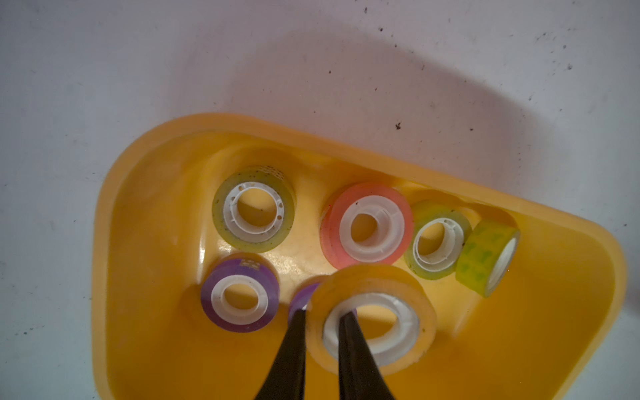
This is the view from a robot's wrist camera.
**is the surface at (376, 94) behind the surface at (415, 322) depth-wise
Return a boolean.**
true

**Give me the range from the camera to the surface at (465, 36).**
The distance between the lens and the surface at (465, 36) is 13.2cm.

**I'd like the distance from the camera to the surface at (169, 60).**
From the lens, the surface at (169, 60) is about 12.5cm away.

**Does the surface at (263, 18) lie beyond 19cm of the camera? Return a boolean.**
false

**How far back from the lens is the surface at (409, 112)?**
The camera is separated from the surface at (409, 112) by 14.2cm.

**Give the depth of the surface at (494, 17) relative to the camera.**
The picture puts the surface at (494, 17) at a depth of 13.1cm.

